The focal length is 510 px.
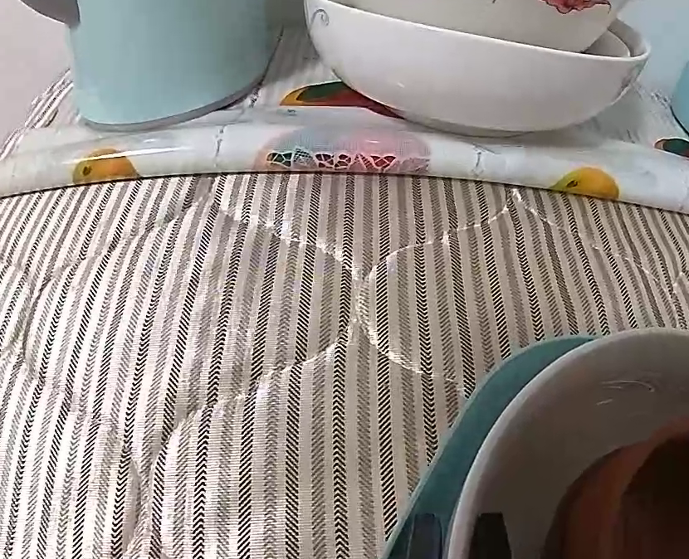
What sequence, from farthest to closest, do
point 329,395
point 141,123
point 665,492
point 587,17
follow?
point 141,123
point 587,17
point 329,395
point 665,492

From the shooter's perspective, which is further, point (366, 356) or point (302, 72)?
point (302, 72)

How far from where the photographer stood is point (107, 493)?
154 mm

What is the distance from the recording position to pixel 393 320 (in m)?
0.199

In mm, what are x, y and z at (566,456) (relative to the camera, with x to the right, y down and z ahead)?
(52, 41, 107)

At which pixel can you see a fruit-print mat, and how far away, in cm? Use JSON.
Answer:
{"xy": [381, 151], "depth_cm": 23.9}

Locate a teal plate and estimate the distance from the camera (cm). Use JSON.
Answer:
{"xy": [456, 437], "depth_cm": 12.2}

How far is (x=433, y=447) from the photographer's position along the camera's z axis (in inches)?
6.51

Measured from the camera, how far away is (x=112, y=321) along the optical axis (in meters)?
0.199

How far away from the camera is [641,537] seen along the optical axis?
0.100 m

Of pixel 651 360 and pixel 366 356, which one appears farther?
pixel 366 356

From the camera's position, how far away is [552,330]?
19.7 centimetres

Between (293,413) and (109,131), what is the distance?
210 millimetres

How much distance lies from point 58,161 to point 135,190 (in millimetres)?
54

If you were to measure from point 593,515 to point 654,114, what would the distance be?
0.365 m

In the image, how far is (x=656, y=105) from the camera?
34.6 cm

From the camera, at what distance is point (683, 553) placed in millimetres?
94

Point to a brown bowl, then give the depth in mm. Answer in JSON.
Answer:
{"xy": [680, 537], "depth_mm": 97}

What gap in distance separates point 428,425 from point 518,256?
95 mm

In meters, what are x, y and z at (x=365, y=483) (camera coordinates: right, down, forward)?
(0.006, 0.066, 0.158)
